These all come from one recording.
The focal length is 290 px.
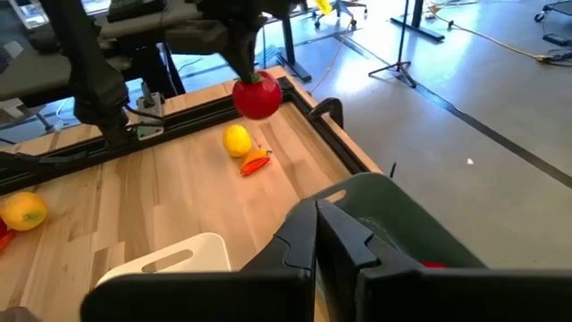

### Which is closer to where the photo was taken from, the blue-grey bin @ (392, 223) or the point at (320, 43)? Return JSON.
{"result": "blue-grey bin @ (392, 223)"}

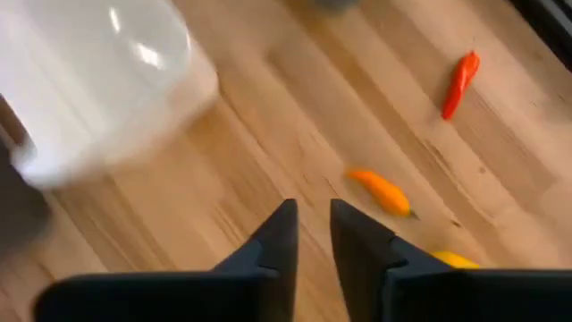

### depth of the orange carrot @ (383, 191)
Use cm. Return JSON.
{"result_cm": 23.6}

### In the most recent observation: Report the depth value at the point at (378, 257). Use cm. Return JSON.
{"result_cm": 6.4}

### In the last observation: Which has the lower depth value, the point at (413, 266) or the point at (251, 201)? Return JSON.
{"result": "point at (413, 266)"}

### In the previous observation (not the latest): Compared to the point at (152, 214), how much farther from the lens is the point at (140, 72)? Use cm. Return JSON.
{"result_cm": 36.5}

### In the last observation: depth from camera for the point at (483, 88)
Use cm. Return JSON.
{"result_cm": 23.7}

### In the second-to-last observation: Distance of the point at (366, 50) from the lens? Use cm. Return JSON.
{"result_cm": 286.4}

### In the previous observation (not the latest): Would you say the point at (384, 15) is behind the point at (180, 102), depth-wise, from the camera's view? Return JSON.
{"result": true}

